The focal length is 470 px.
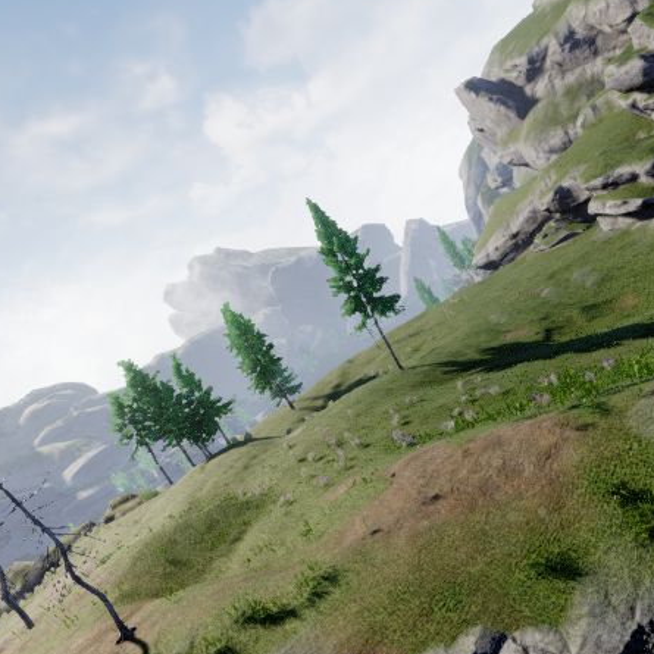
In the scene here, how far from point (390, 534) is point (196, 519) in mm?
14568

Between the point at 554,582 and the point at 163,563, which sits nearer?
the point at 554,582

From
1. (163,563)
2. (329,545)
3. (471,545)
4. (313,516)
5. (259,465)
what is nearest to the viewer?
(471,545)

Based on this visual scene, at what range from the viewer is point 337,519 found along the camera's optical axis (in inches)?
671

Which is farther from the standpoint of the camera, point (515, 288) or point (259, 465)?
point (515, 288)

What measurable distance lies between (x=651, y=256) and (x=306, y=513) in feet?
103

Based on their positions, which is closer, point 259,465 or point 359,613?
point 359,613

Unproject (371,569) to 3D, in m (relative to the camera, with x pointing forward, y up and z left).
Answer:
(12.48, -6.32, -1.17)

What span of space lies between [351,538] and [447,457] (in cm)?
399

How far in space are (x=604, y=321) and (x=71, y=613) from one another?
3345 centimetres

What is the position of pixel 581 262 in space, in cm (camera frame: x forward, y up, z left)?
(3999, 561, -2204)

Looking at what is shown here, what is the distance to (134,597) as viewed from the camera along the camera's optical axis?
765 inches

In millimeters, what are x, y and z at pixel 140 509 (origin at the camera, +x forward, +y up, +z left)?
(48014, -18121, 18543)

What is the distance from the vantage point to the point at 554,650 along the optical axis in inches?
340

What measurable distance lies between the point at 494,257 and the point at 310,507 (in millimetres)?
51317

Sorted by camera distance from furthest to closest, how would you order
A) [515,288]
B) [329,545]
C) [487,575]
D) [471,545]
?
[515,288] > [329,545] > [471,545] > [487,575]

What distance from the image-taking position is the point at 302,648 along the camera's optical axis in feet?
36.3

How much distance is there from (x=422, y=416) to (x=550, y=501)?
13448 millimetres

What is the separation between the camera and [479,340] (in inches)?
1438

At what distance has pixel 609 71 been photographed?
1630 inches

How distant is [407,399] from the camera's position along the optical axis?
28.6 m

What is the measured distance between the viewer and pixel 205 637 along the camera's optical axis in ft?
40.4

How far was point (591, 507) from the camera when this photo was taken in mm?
10725
